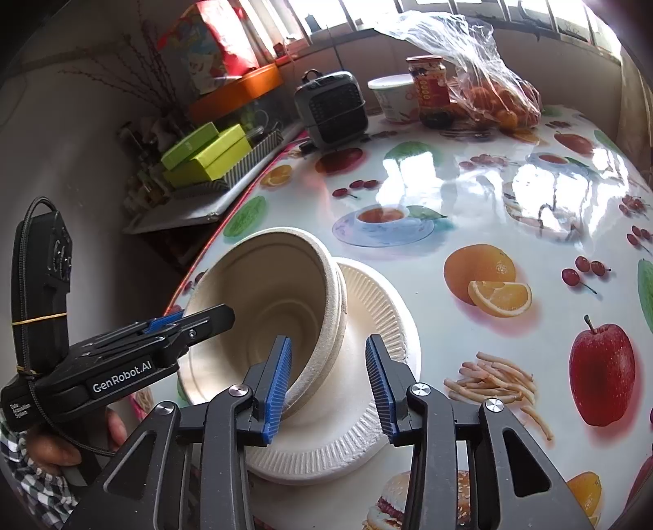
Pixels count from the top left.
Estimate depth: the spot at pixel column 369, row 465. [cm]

12.9

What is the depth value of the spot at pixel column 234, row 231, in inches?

14.3

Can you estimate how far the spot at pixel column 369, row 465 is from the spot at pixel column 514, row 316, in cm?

14.7

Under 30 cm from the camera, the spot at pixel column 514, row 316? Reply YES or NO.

YES

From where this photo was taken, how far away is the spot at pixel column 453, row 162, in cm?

28.0

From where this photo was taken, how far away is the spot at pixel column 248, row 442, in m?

0.064

